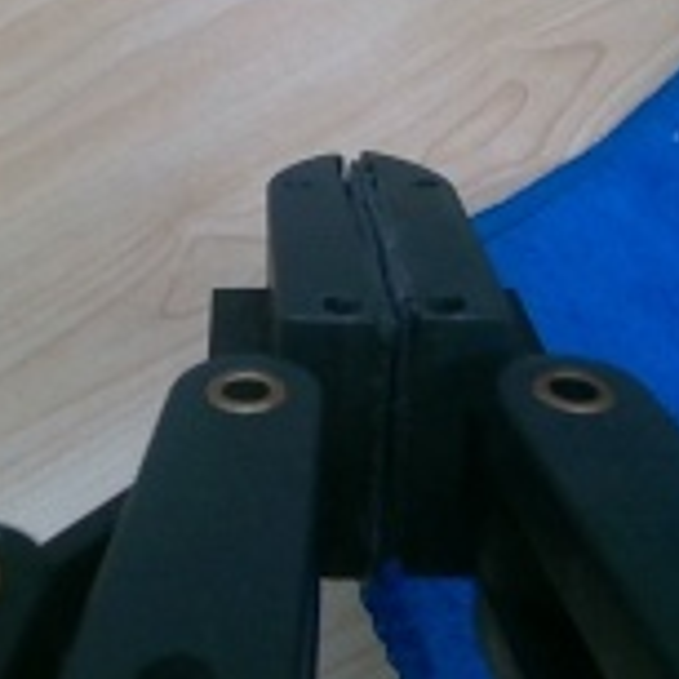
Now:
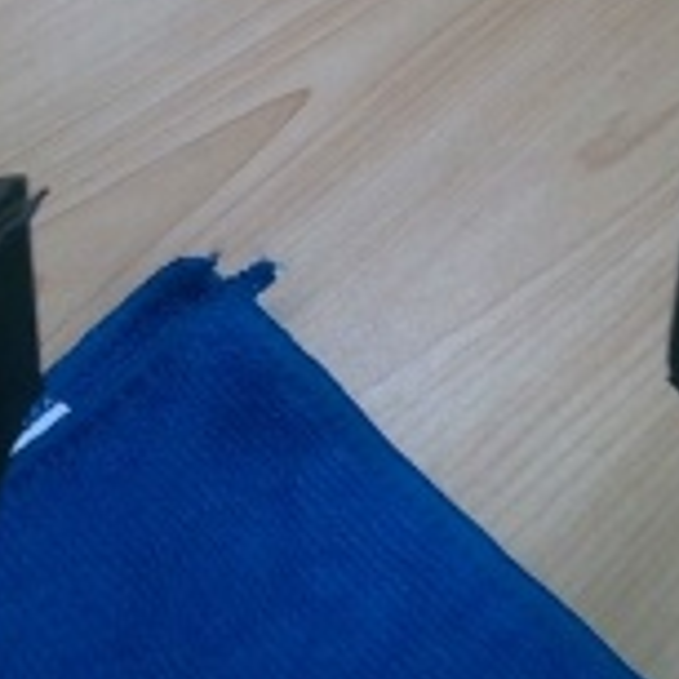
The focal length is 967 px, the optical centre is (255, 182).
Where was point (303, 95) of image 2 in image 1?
out of view
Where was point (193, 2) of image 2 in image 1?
out of view
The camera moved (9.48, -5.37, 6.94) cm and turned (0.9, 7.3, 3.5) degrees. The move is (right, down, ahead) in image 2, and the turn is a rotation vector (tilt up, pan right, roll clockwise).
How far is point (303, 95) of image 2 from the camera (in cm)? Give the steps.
Same point in image 1: out of view, so can't triangulate
Estimated depth ≈ 21.4 cm
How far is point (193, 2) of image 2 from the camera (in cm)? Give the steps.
Same point in image 1: out of view, so can't triangulate
Estimated depth ≈ 22.6 cm
